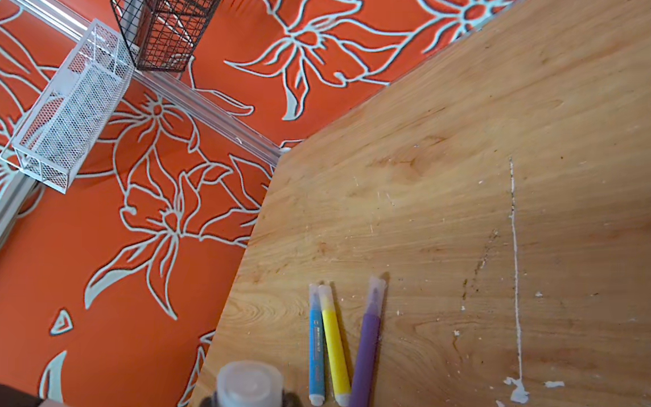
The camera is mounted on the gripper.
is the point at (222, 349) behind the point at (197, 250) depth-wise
no
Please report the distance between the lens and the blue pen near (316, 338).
17.0in
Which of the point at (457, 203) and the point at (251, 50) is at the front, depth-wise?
the point at (457, 203)
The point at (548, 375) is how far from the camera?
10.2in
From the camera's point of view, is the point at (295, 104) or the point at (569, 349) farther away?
the point at (295, 104)
